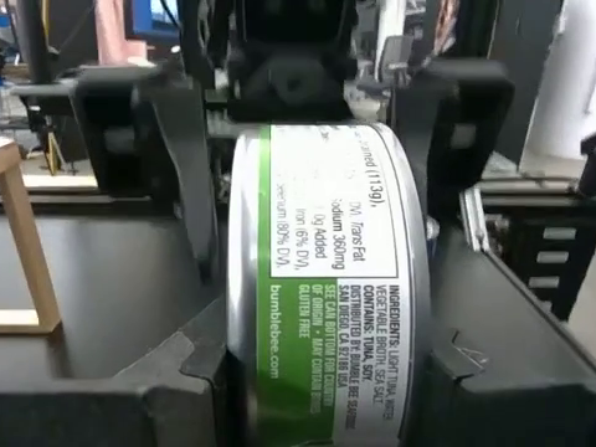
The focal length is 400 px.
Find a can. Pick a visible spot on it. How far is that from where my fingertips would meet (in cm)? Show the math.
Where the fingertips would meet: pixel (307, 297), depth ≈ 11.0 cm
Can: pixel (329, 279), depth ≈ 6.8 cm
Forward = object depth - fingertip depth = 6.8 - 11.0 = -4.2 cm
Right of the fingertips ≈ 0.0 cm
Down from the fingertips ≈ -1.0 cm
Total distance = sqrt(forward^2 + right^2 + down^2) = sqrt((-4.2)^2 + 0.0^2 + (-1.0)^2) = 4.3 cm
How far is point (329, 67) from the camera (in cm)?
18.1
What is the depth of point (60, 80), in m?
0.960
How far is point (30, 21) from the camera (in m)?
0.876
